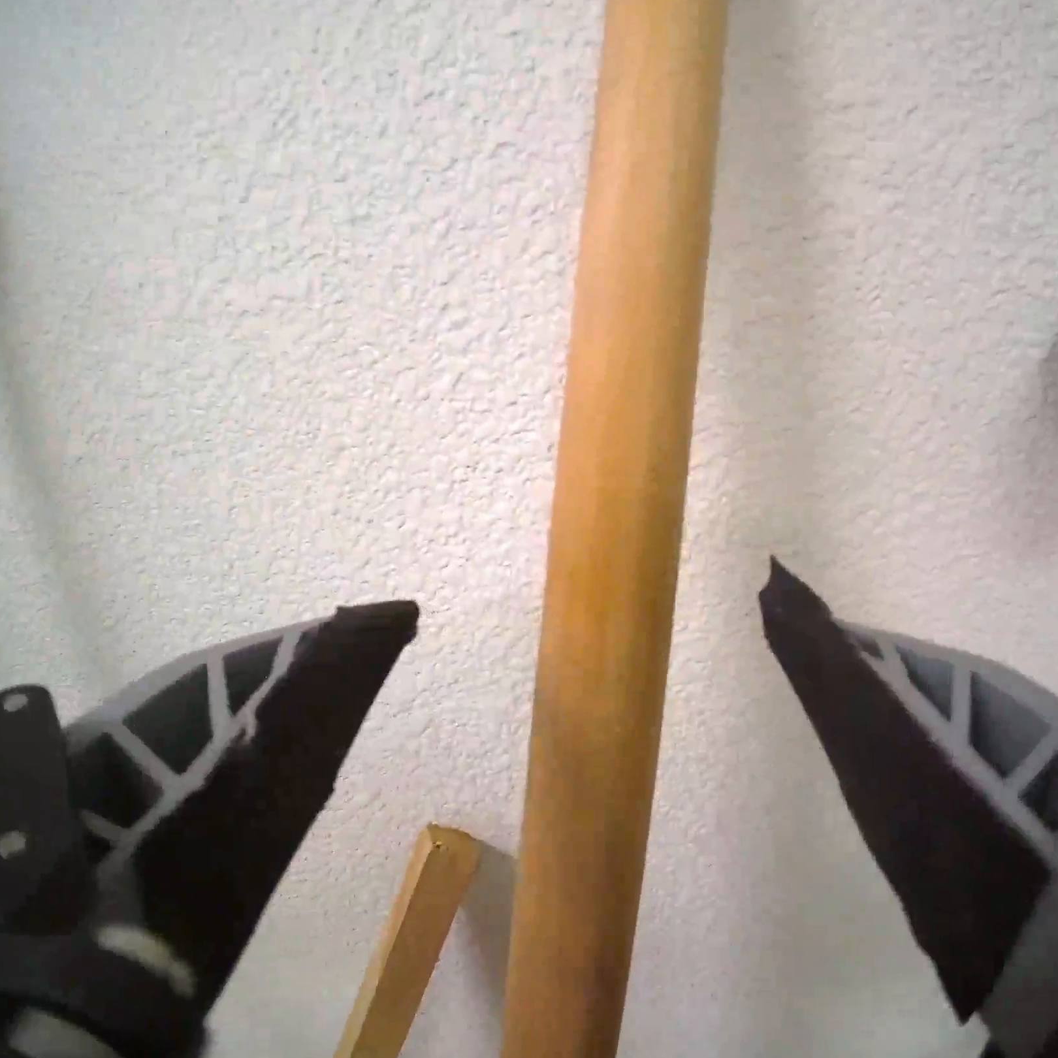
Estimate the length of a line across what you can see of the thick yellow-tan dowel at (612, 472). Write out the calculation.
Physical size ≈ 2.9 cm
Edge pixels: (555, 467), (687, 480)
Size in the image = √((687 − 555)² + (480 − 467)²) = 133 px
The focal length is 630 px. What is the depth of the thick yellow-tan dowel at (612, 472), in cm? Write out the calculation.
Depth = focal length × physical size / size in the image = 630 × 2.9 / 133 = 13.7 cm
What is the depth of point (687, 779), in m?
0.22
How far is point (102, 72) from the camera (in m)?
0.20
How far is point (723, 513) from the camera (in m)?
0.20
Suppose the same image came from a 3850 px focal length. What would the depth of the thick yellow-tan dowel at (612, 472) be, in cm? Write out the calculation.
Depth = focal length × physical size / size in the image = 3850 × 2.9 / 133 = 83.9 cm
